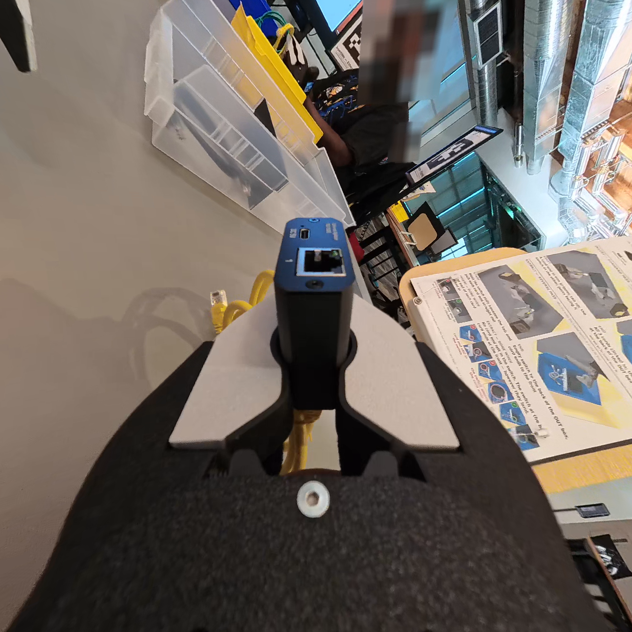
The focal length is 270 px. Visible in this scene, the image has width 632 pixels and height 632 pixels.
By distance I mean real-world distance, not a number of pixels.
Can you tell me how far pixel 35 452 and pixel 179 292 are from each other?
13.3cm

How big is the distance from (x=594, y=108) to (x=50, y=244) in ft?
15.65

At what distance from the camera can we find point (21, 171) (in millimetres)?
168

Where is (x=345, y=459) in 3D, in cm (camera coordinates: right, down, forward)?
(1.7, 8.1, 15.0)

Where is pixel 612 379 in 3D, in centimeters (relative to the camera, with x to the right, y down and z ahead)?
(38.9, 8.3, 34.8)

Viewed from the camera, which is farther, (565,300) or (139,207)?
(565,300)

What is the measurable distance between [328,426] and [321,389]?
248 mm

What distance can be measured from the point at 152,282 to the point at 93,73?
0.763 ft

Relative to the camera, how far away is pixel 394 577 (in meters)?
0.04

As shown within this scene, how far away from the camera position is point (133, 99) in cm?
28.9

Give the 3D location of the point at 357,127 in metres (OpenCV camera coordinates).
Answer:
(0.178, -0.799, 1.123)

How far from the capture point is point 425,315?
0.40 meters

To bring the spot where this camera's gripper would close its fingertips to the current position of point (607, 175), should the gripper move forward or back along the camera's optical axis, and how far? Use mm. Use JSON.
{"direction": "forward", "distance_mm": 3390}

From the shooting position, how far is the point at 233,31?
35.6 cm

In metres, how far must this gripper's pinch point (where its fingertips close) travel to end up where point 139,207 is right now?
0.20

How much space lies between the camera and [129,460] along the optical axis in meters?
0.06

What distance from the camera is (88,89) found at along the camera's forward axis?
243mm

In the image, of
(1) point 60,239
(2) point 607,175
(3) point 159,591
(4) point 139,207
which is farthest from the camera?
(2) point 607,175

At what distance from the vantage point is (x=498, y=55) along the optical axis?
13.725 feet

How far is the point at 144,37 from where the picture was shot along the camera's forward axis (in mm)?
367

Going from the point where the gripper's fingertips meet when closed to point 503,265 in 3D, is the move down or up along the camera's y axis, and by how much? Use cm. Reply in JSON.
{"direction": "up", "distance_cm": 7.5}

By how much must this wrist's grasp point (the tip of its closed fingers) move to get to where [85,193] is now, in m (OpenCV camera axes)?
(-0.171, -0.080, 0.054)

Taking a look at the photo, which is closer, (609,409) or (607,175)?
(609,409)

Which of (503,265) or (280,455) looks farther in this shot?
(503,265)

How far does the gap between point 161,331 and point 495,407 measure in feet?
1.29

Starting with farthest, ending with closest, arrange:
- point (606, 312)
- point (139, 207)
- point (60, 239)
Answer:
point (606, 312)
point (139, 207)
point (60, 239)

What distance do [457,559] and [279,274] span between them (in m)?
0.07
